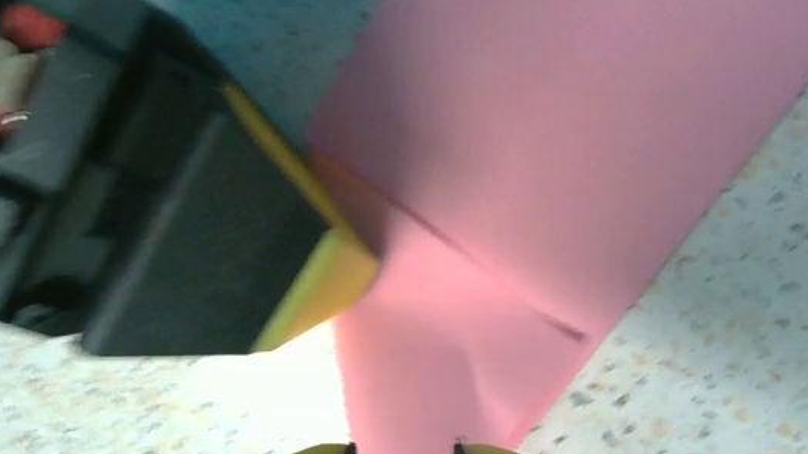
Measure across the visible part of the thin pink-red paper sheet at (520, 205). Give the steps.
True size ~ 9.9 cm
Opposite edges: (344, 65), (635, 297)
Size in the image = sqrt((635 - 344)**2 + (297 - 65)**2) = 372 px
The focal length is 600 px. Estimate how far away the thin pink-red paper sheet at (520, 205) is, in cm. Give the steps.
Distance = focal length * true size / size in the image = 600 * 9.9 / 372 = 16.0 cm
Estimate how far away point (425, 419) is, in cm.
16.6
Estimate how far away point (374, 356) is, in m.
0.170
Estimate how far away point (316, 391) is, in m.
0.177
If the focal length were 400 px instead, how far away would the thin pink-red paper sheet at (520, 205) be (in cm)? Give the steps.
Distance = focal length * true size / size in the image = 400 * 9.9 / 372 = 10.6 cm
